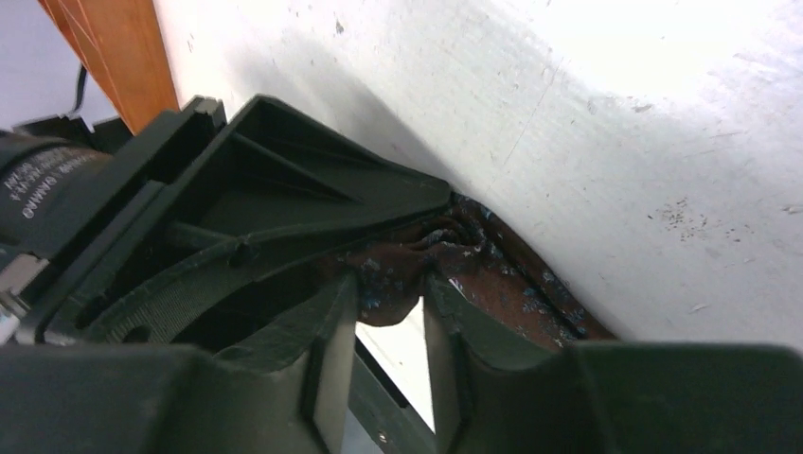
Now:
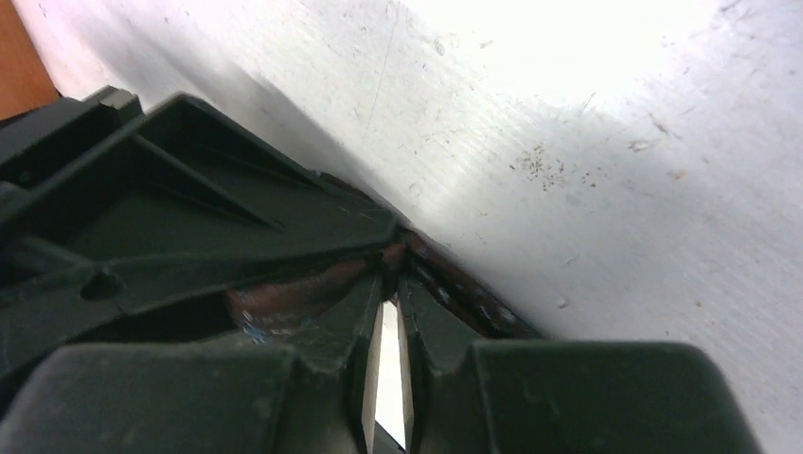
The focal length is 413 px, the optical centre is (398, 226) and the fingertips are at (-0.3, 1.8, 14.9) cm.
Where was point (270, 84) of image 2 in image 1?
[405, 123]
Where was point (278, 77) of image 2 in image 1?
[416, 118]
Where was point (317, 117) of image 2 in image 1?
[448, 155]
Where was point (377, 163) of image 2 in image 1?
[505, 201]
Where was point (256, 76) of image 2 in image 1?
[391, 115]
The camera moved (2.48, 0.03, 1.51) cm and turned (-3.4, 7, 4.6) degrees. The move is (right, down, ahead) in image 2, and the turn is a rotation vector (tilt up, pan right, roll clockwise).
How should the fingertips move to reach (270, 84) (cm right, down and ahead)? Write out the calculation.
In image 1: (405, 123)
Lens distortion: small
With the camera's turn undone = (405, 123) rotated by (3.4, -7, -4.6) degrees = (345, 98)
Parallax in x = 345 - 270 = 75 px
Pixels from centre = 345 - 398 = -53 px
Depth = (focal length · move right - pixels from centre · move ahead) / parallax = (413 · 2.48 - (-53) · 1.51) / 75 = (1024.24 - (-80.03)) / 75 = 1104.27 / 75 = 14.7 cm
Right of the camera = (x - centre x) · depth / focal length = (270 - 398) · 14.7 / 413 = -4.6 cm
Down from the camera = (y - centre y) · depth / focal length = (84 - 226) · 14.7 / 413 = -5.1 cm
Offset = (right, down, depth) - fingertips = (-4.6, -5.1, 14.7) - (-0.3, 1.8, 14.9) = (-4.3, -6.9, -0.2) cm
If I closed now, would that point be between the fingertips? no
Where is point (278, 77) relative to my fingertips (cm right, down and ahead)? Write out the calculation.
In image 1: (416, 118)
Lens distortion: small
With the camera's turn undone = (416, 118) rotated by (3.4, -7, -4.6) degrees = (355, 92)
Parallax in x = 355 - 278 = 77 px
Pixels from centre = 355 - 398 = -43 px
Depth = (focal length · move right - pixels from centre · move ahead) / parallax = (413 · 2.48 - (-43) · 1.51) / 77 = (1024.24 - (-64.93)) / 77 = 1089.17 / 77 = 14.1 cm
Right of the camera = (x - centre x) · depth / focal length = (278 - 398) · 14.1 / 413 = -4.1 cm
Down from the camera = (y - centre y) · depth / focal length = (77 - 226) · 14.1 / 413 = -5.1 cm
Offset = (right, down, depth) - fingertips = (-4.1, -5.1, 14.1) - (-0.3, 1.8, 14.9) = (-3.8, -6.9, -0.8) cm
If I closed now, would that point be between the fingertips? no
